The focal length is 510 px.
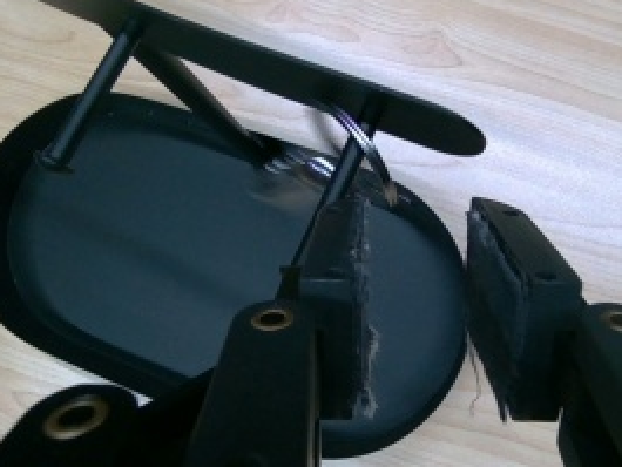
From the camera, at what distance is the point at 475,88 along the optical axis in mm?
300

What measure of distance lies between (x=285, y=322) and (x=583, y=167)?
0.267 meters

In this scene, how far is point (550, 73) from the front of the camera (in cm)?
29.1

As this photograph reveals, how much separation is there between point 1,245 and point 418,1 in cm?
30.2

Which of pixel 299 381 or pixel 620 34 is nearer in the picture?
pixel 299 381

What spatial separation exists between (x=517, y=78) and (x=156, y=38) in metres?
0.233

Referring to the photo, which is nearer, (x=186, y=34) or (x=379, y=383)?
(x=186, y=34)

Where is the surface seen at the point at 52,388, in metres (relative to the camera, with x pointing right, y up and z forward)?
(-0.154, -0.093, 0.330)

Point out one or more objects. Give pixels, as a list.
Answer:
- key ring [353,144]

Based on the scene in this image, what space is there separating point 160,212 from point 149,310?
2.38 inches

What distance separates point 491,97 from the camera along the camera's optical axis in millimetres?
297

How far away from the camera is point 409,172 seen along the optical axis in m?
0.300

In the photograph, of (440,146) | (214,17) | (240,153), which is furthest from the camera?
(214,17)

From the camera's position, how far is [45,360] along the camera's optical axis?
333mm

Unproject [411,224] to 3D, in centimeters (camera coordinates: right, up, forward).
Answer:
(5.9, 0.5, 29.3)

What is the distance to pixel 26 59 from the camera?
0.369 metres

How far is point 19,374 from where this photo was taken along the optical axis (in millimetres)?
335

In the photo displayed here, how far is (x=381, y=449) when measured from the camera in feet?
0.868
